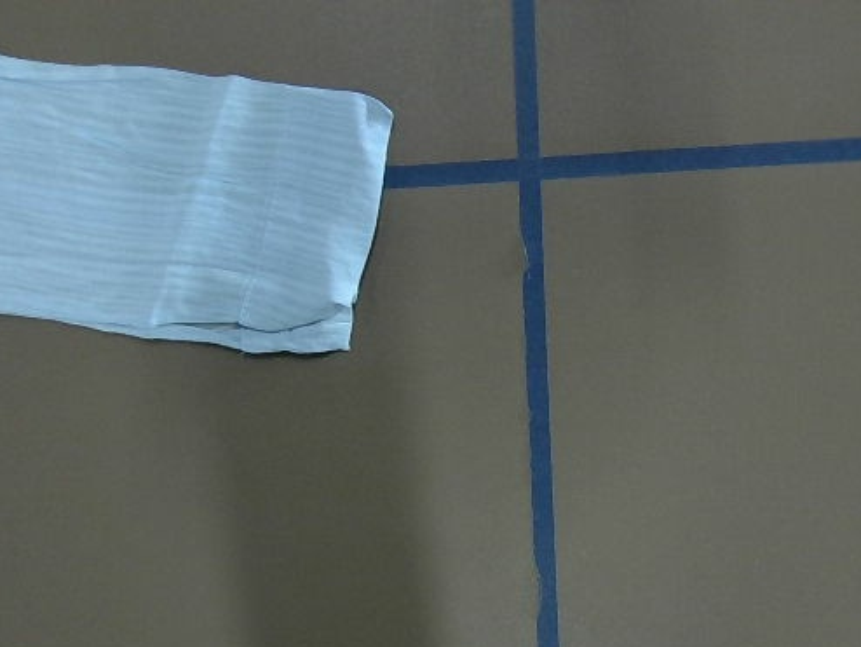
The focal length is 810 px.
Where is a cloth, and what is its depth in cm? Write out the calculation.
Position in the image: (145, 201)
Edges: (126, 333), (163, 70)
Apparent span = sqrt((163 - 126)^2 + (333 - 70)^2) = 266 px
Physical span ≈ 12.1 cm
Depth = focal length * physical span / apparent span = 810 * 12.1 / 266 = 36.8 cm
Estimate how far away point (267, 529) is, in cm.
38.1
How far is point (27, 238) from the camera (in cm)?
37.4
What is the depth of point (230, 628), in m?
0.385
